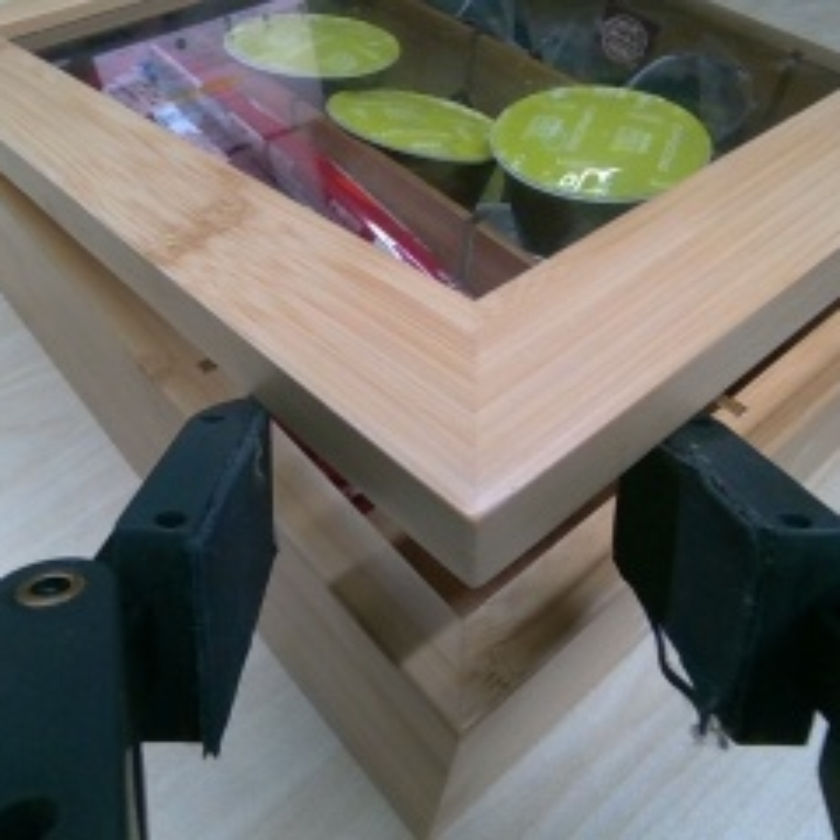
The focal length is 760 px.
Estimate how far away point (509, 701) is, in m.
0.11
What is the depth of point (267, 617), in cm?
16.9
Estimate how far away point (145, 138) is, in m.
0.14
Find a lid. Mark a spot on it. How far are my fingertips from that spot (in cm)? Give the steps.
Where the fingertips would meet: at (449, 470), depth ≈ 11.4 cm
Lid: at (600, 145), depth ≈ 18.3 cm
Ahead = object depth − fingertip depth = 18.3 − 11.4 = 6.9 cm
Right of the fingertips ≈ 4.2 cm
Down from the fingertips ≈ -7.4 cm
Total distance = √(ahead² + right² + down²) = √(6.9² + 4.2² + (-7.4)²) = 11.0 cm
